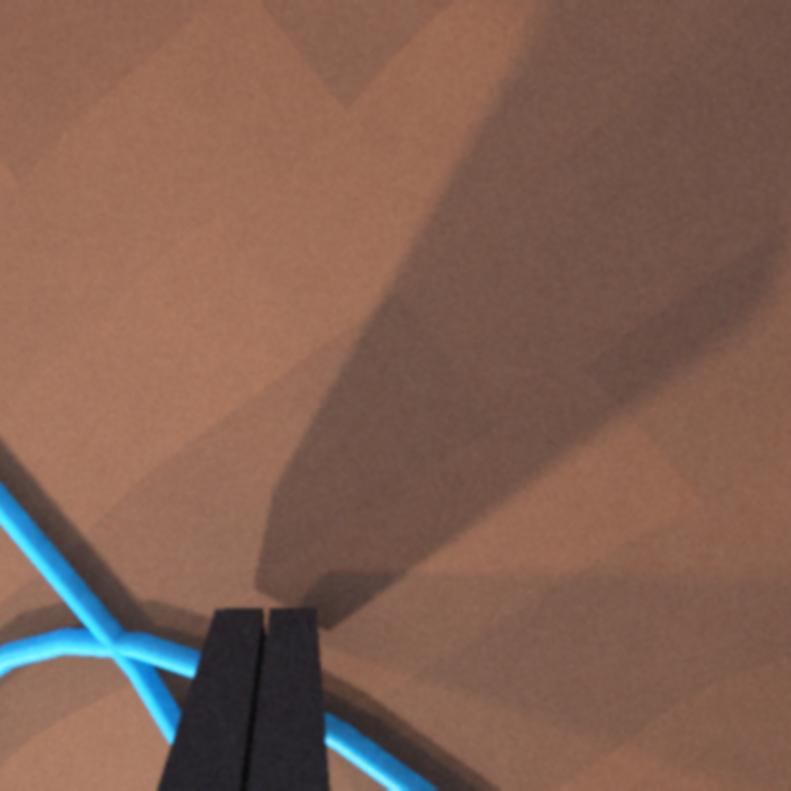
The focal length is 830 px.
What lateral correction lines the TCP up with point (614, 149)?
Right: 4.5 cm.
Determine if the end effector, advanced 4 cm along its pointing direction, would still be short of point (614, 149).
No.
